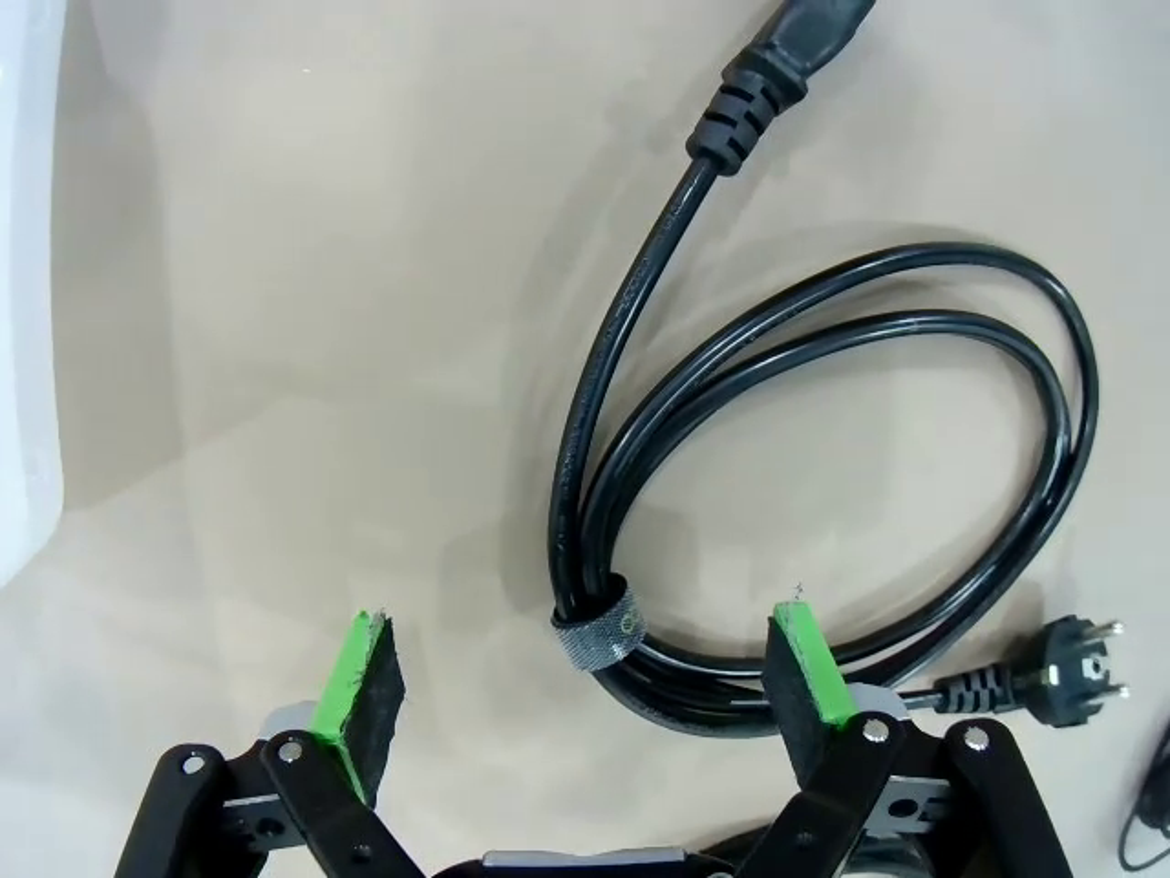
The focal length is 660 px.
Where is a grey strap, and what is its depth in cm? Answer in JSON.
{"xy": [600, 637], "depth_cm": 14.4}
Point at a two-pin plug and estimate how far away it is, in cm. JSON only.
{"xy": [1077, 668], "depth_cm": 15.3}
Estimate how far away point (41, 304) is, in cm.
12.4
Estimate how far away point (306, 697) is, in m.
0.16
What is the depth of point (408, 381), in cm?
14.3
